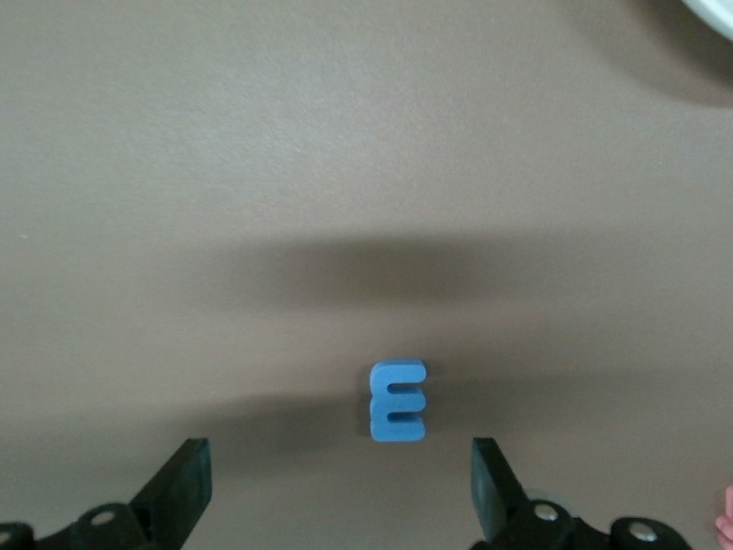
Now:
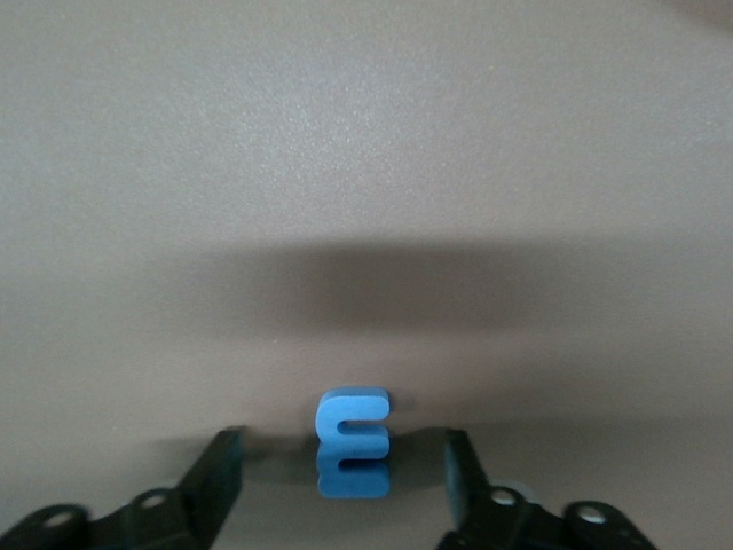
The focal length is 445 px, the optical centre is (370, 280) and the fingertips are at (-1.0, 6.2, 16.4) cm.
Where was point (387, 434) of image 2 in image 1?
[424, 394]
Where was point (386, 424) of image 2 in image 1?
[423, 386]
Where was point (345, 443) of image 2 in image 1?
[393, 400]
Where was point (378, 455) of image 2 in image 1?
[417, 409]
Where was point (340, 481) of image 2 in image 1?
[389, 429]
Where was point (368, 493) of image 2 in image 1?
[410, 437]
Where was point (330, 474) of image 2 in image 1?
[381, 423]
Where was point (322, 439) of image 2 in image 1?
[375, 396]
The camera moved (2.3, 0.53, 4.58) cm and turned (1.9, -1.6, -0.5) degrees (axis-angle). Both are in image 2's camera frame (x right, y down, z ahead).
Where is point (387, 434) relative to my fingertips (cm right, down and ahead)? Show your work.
Match in image 1: (424, 394)
Lens distortion: small
Without the rotation = (424, 394) rotated by (-1.9, 1.6, 0.5) degrees = (436, 411)
Shift in x = 436 - 387 = 49 px
Pixels from centre = 436 - 370 = 66 px
Depth = (focal length · move right - pixels from centre · move ahead) / shift = (445 · 2.3 - 66 · 4.58) / 49 = (1023.5 - 302.28) / 49 = 721.22 / 49 = 14.7 cm
Right of the camera = (x - centre x) · depth / focal length = (387 - 370) · 14.7 / 445 = 0.6 cm
Down from the camera = (y - centre y) · depth / focal length = (434 - 280) · 14.7 / 445 = 5.1 cm
Offset = (right, down, depth) - fingertips = (0.6, 5.1, 14.7) - (-1.0, 6.2, 16.4) = (1.6, -1.1, -1.7) cm
Would the fingertips close on that exact spot? maybe
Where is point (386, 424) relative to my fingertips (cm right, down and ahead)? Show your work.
Match in image 1: (423, 386)
Lens distortion: small
Without the rotation = (423, 386) rotated by (-1.9, 1.6, 0.5) degrees = (435, 403)
Shift in x = 435 - 386 = 49 px
Pixels from centre = 435 - 370 = 65 px
Depth = (focal length · move right - pixels from centre · move ahead) / shift = (445 · 2.3 - 65 · 4.58) / 49 = (1023.5 - 297.7) / 49 = 725.8 / 49 = 14.8 cm
Right of the camera = (x - centre x) · depth / focal length = (386 - 370) · 14.8 / 445 = 0.5 cm
Down from the camera = (y - centre y) · depth / focal length = (424 - 280) · 14.8 / 445 = 4.8 cm
Offset = (right, down, depth) - fingertips = (0.5, 4.8, 14.8) - (-1.0, 6.2, 16.4) = (1.5, -1.4, -1.6) cm
Would the fingertips close on that exact spot? maybe
